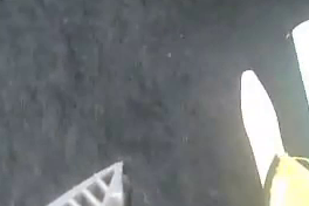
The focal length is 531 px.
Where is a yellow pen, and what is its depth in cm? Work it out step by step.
Location: (259, 121)
Edges: (244, 129), (277, 121)
Apparent size = √((277 - 244)² + (129 - 121)²) = 34 px
True size ≈ 1.2 cm
Distance = focal length · true size / apparent size = 531 · 1.2 / 34 = 18.7 cm
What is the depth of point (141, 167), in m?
0.192
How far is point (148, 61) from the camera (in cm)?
17.8
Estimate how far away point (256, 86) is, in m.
0.181
